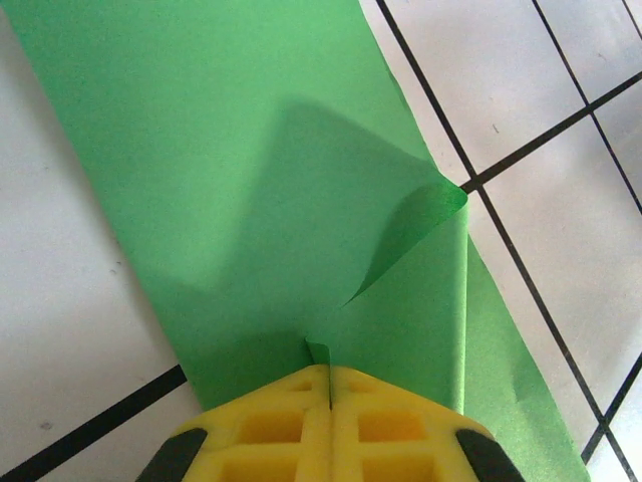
Prompt: Report the depth value at pixel (600,115). (Unit: cm) Round it.
Response: 19

Prompt: What's the distance from my viewpoint to pixel (77,388) in cm? Round it.
Response: 7

Prompt: What is the depth value of pixel (360,368) in cm? Round it.
Response: 10

Prompt: Find the distance between pixel (192,247) and the camera. (Unit: cm) Round it.
Response: 9

